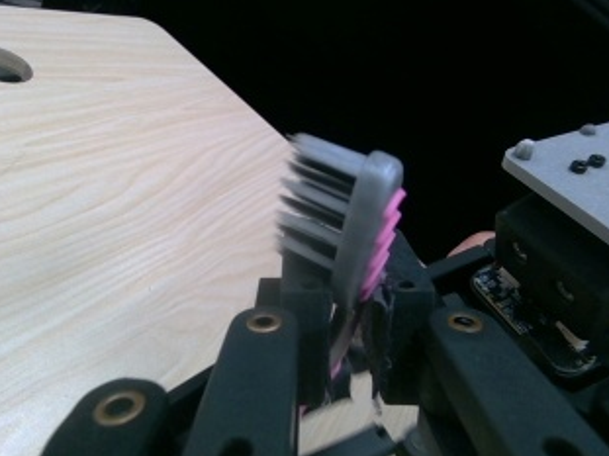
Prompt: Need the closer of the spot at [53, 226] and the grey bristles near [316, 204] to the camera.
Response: The grey bristles near [316, 204].

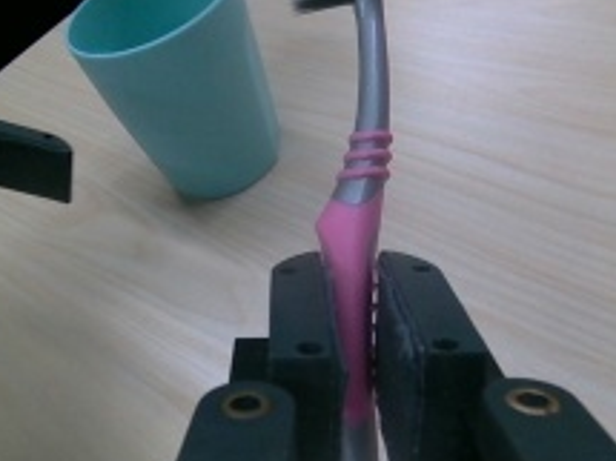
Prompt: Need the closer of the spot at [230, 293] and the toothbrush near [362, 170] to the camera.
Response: The toothbrush near [362, 170].

